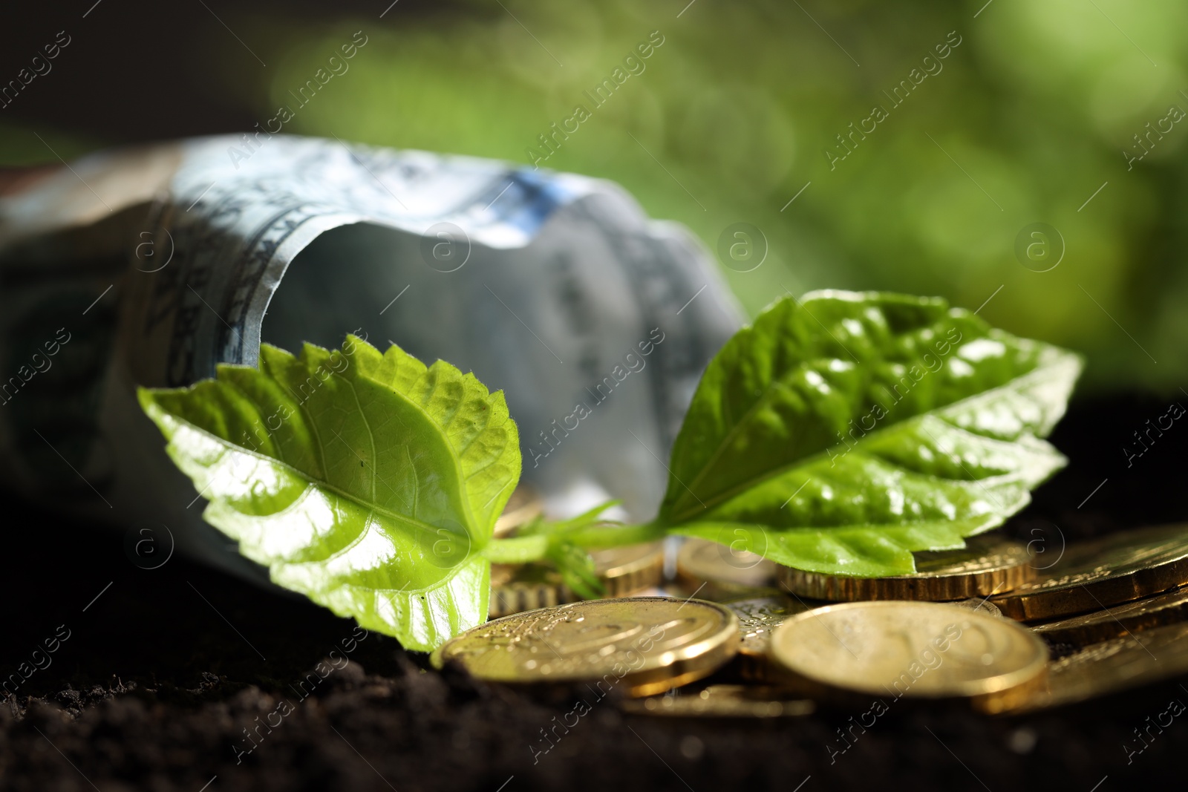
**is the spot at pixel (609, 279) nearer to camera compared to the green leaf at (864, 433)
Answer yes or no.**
no

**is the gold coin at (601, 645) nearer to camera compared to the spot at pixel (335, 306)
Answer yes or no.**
yes

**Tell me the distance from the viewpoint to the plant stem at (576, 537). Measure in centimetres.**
10.5 centimeters

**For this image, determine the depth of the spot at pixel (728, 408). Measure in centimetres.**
10.4 centimeters

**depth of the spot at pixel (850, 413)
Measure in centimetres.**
10.4 centimeters

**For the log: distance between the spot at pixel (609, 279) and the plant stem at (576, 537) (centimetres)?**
3.9 centimeters

